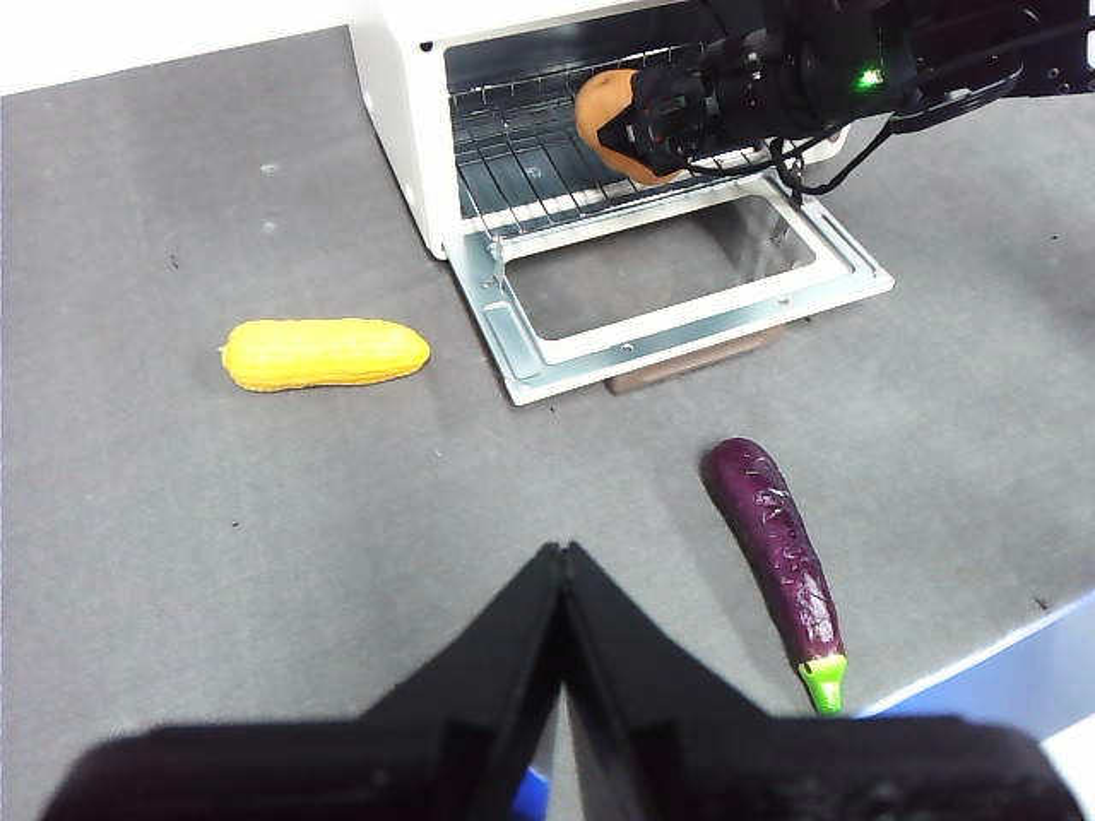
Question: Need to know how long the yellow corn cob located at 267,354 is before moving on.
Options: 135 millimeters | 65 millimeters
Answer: 135 millimeters

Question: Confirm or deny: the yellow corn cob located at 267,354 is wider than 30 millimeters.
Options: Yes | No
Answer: Yes

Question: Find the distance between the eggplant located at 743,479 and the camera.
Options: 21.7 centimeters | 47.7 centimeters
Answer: 47.7 centimeters

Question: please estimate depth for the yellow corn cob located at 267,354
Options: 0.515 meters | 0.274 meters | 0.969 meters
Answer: 0.515 meters

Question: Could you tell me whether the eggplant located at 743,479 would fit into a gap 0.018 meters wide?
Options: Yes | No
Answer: No

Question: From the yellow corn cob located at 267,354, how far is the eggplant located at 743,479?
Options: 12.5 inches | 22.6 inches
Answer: 12.5 inches

